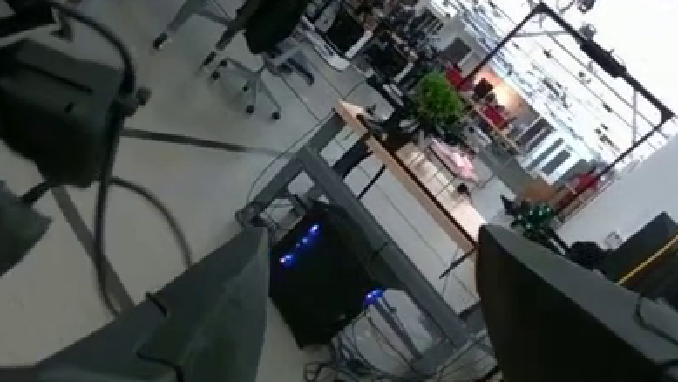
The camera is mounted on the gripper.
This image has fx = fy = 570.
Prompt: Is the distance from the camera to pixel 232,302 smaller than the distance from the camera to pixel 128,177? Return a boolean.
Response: true

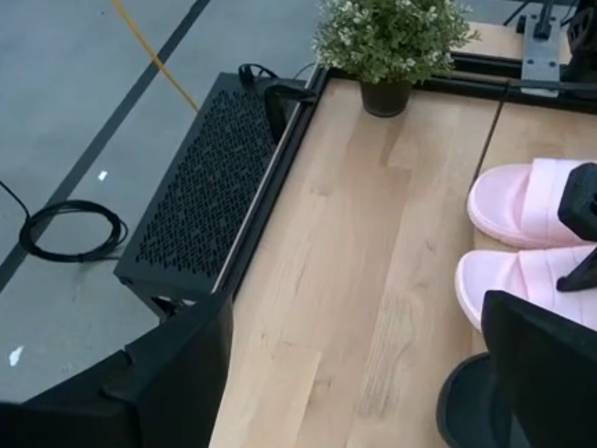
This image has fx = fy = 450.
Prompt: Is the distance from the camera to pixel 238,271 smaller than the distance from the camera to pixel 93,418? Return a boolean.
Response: false

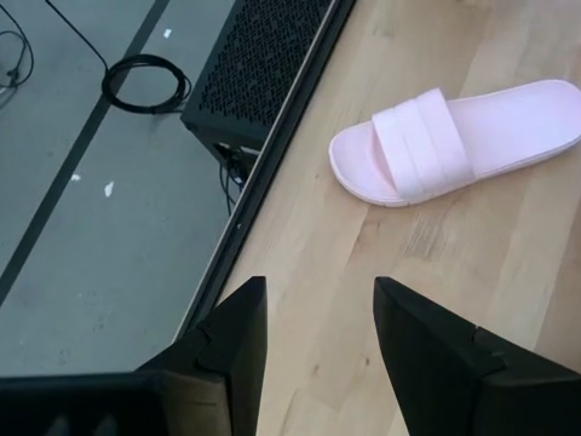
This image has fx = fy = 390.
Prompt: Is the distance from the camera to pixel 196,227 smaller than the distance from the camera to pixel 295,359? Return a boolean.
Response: false

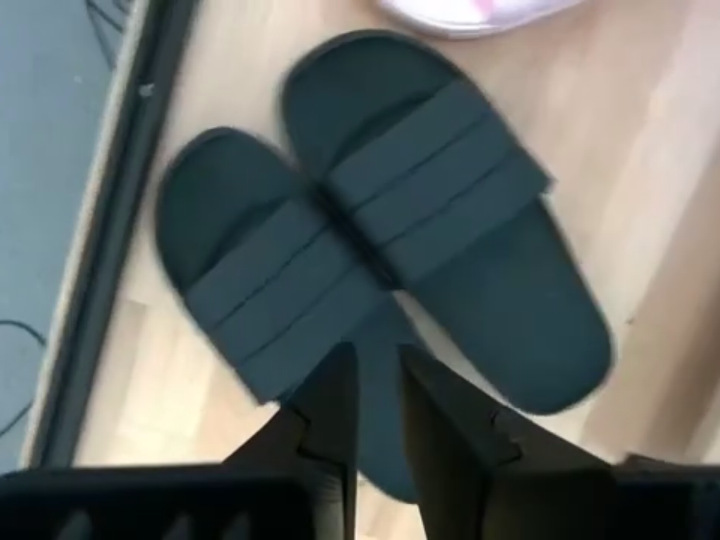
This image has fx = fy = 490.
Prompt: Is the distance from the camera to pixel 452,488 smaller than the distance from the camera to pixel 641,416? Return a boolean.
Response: true

